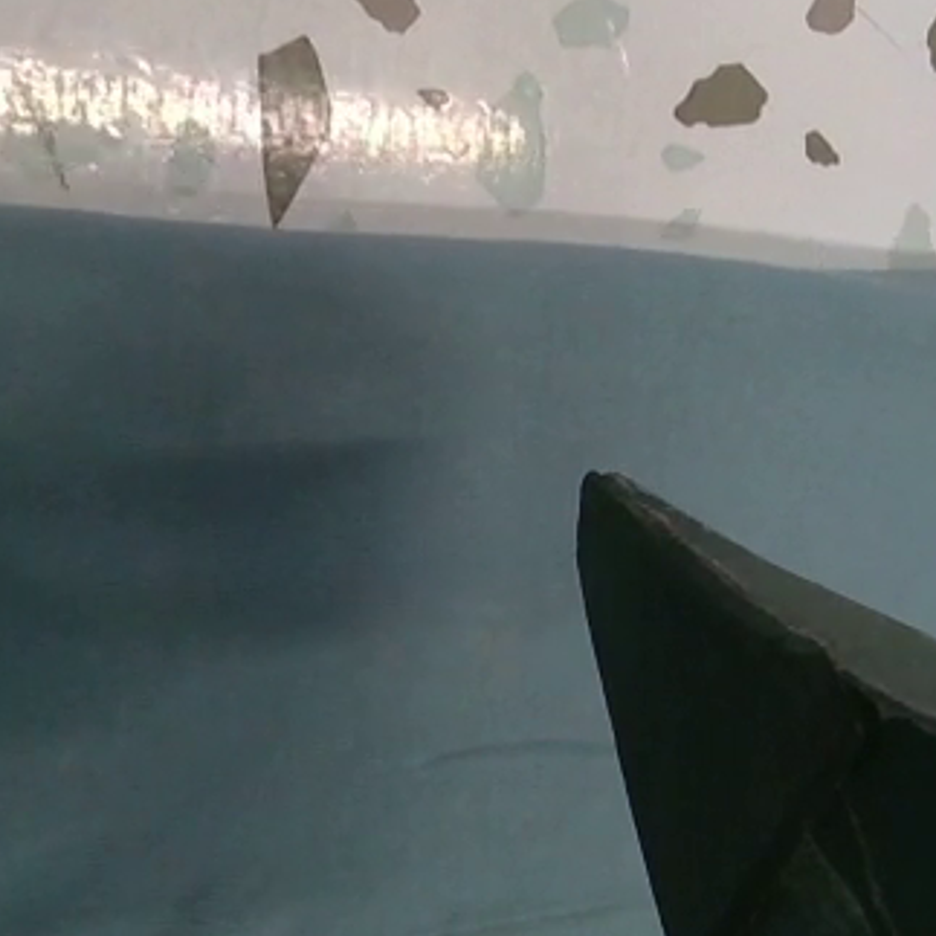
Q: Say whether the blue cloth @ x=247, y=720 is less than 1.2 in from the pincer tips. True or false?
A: False
